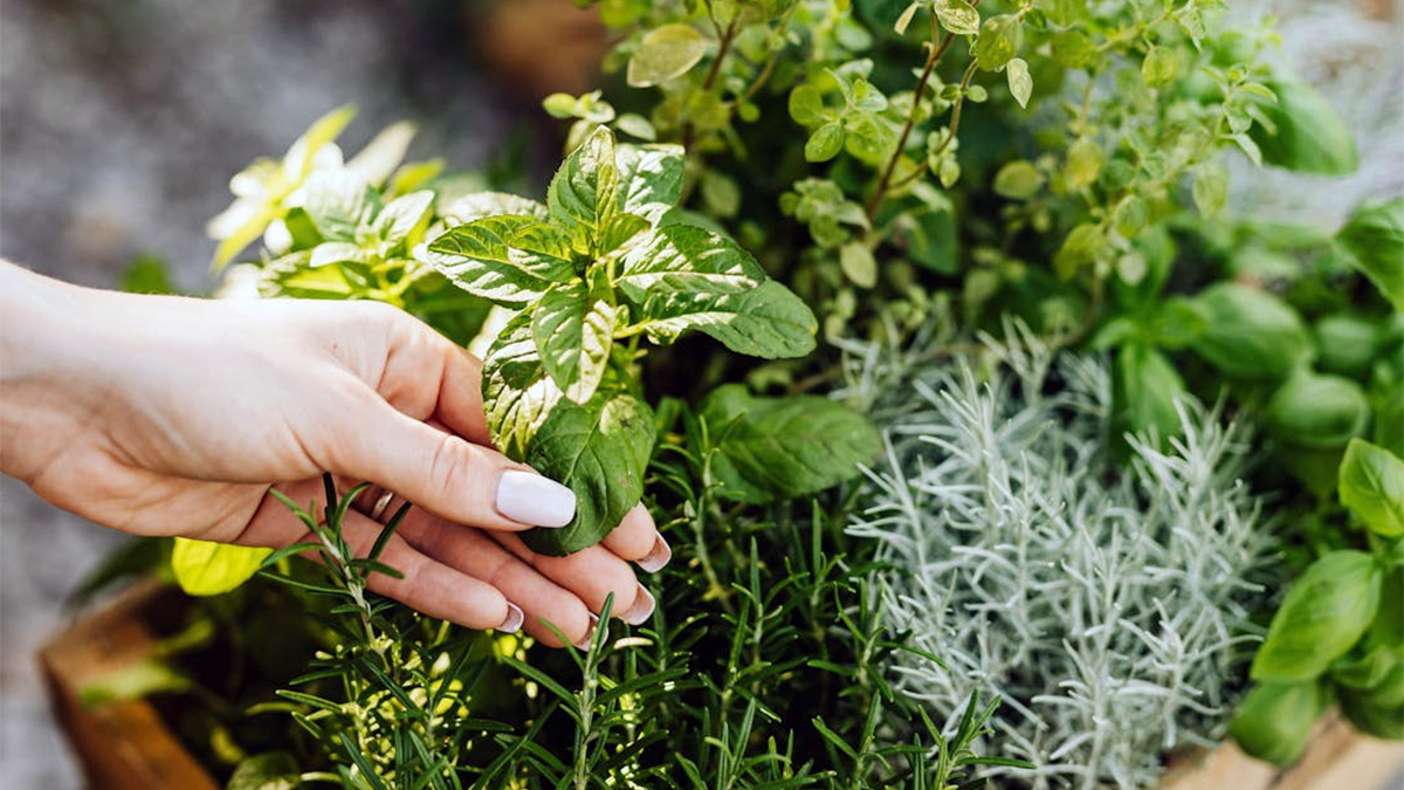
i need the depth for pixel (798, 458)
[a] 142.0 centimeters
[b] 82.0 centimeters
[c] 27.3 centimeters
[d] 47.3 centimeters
[d] 47.3 centimeters
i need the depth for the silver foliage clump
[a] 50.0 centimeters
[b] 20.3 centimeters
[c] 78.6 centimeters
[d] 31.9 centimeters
[a] 50.0 centimeters
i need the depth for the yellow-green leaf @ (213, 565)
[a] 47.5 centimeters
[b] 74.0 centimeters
[a] 47.5 centimeters
